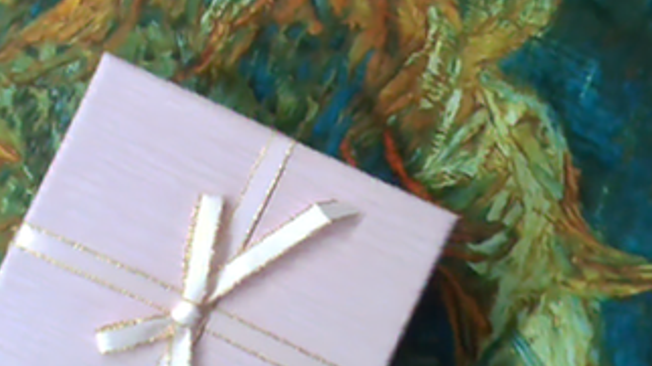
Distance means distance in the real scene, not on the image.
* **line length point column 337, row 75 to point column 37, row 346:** 18.1 cm
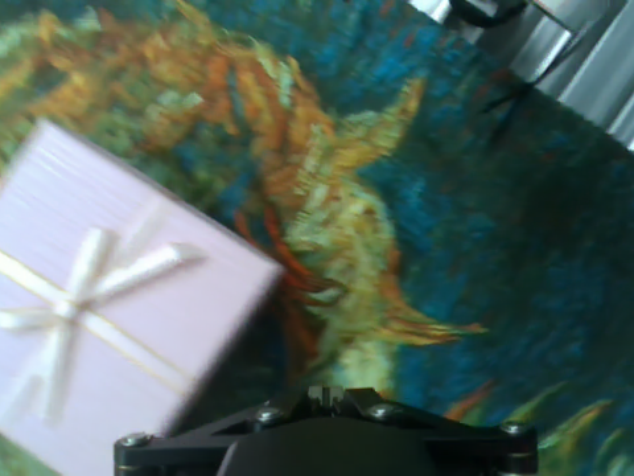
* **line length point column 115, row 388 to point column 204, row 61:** 21.6 cm
